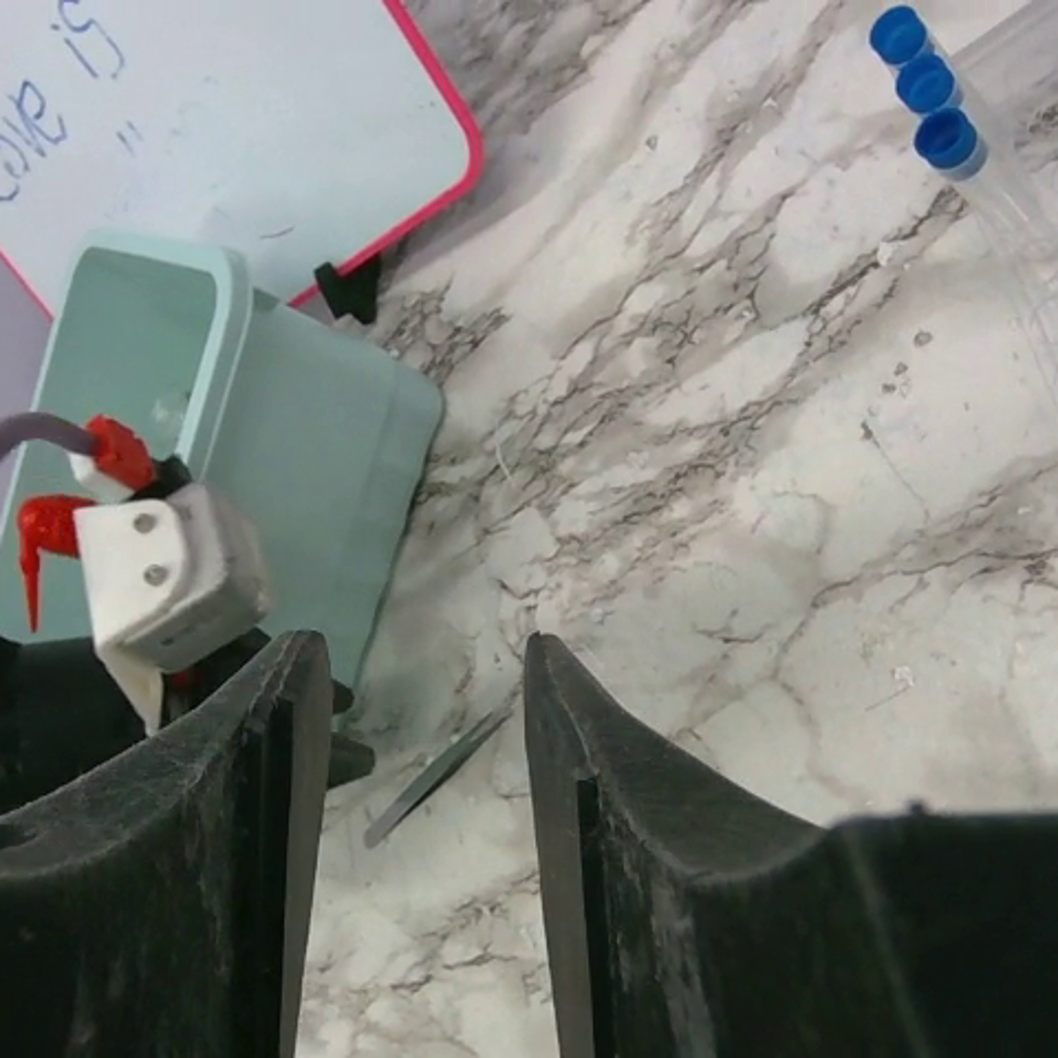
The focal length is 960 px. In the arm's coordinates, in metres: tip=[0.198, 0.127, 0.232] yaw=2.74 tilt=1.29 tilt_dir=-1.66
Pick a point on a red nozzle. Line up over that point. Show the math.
Red nozzle: at (45, 516)
Spot straight below the gripper: (973, 729)
Error right in the image ~ -0.393 m
Error up in the image ~ 0.131 m
Image right, in the arm's axes = (cos(yaw), sin(yaw)) = (cos(2.74), sin(2.74)) = (-0.920, 0.391)
Image up, in the arm's axes = (-sin(yaw), cos(yaw)) = (-0.391, -0.920)
Move = error right * image right + error up * image up = -0.393 * (-0.920, 0.391) + 0.131 * (-0.391, -0.920) = (0.310, -0.274) m
New position = tip + move = (0.198, 0.127) + (0.310, -0.274) = (0.508, -0.147) m
Length of the move = sqrt(0.310**2 + (-0.274)**2) = 0.414 m
Lined up to begin with (within 0.02 m)? 0.414 >= 0.02, so no
